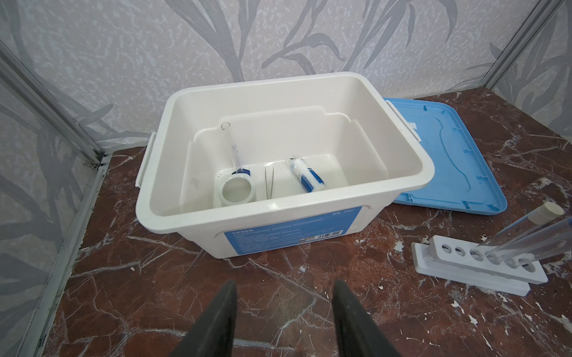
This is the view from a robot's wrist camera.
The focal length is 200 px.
What is the depth value of the point at x=377, y=55?
Options: 530 millimetres | 1156 millimetres

530 millimetres

Which one is more in the foreground, the rack near x=428, y=252 or the bin near x=173, y=216?
Options: the bin | the rack

the bin

Nearer to camera: the point at x=186, y=337, or the point at x=305, y=162?
Options: the point at x=186, y=337 | the point at x=305, y=162

the point at x=186, y=337

Roughly how far is the bottle near x=306, y=174 from the rack near x=428, y=252 in the actual scene?
Options: 129 millimetres | 234 millimetres

234 millimetres

Calculate the distance from the bin near x=173, y=216 to the point at x=390, y=21.
Options: 364 millimetres | 598 millimetres

598 millimetres

Find the depth of the bottle near x=306, y=174.
Options: 629 millimetres | 162 millimetres | 254 millimetres | 400 millimetres

400 millimetres

the point at x=161, y=188 or the point at x=121, y=338 nearer to camera
Options: the point at x=121, y=338 | the point at x=161, y=188

the point at x=161, y=188

